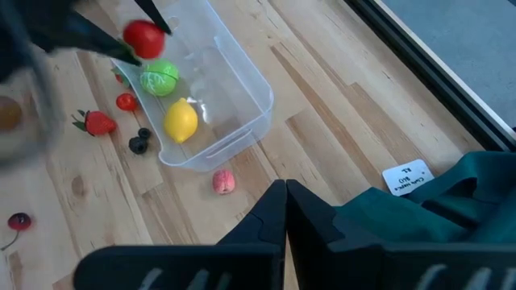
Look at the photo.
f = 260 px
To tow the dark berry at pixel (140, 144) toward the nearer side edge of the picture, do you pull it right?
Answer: No
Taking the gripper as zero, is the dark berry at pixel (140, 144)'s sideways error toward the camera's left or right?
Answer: Left
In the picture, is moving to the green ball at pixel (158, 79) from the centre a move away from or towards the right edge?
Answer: Away from
